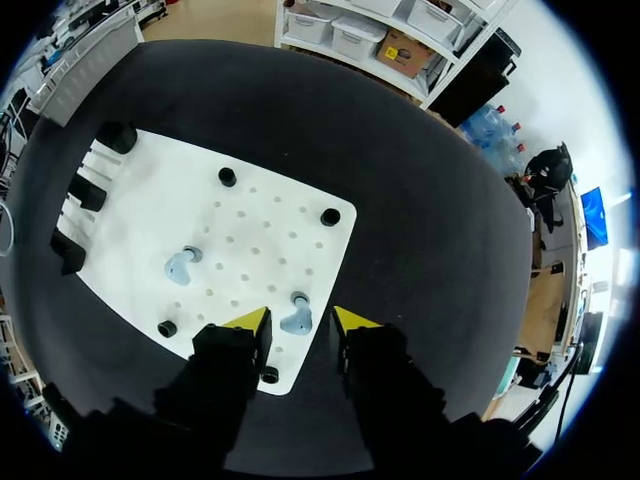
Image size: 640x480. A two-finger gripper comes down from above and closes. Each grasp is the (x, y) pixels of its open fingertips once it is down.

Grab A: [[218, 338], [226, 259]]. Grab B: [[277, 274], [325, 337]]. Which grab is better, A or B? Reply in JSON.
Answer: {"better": "B", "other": "misses"}

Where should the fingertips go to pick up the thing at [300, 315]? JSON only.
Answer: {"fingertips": [[276, 292], [318, 328]]}

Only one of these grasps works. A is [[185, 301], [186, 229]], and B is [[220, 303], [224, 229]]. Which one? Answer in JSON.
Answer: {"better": "A", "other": "misses"}

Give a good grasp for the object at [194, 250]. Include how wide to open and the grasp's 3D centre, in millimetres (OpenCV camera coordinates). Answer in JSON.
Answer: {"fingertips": [[156, 266], [226, 264]], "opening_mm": 54, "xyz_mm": [-79, 22, 125]}

